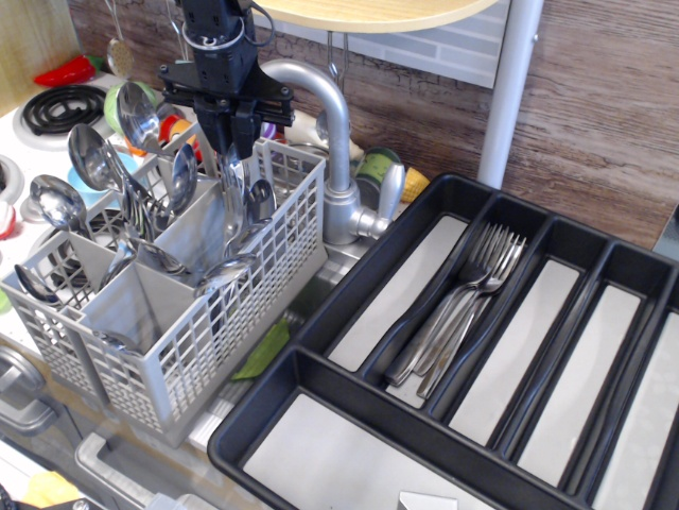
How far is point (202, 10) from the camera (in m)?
0.402
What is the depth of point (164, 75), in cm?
46.8
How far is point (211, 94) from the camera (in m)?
0.460
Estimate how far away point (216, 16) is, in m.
0.404
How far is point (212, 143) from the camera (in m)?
0.506
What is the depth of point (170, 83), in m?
0.478
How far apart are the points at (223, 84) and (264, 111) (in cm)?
3.8
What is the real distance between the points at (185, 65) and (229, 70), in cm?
5.4
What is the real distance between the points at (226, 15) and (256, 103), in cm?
8.1
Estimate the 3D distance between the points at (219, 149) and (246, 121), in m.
0.050
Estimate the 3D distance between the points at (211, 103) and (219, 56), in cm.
5.4
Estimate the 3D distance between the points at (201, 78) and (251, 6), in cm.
6.2
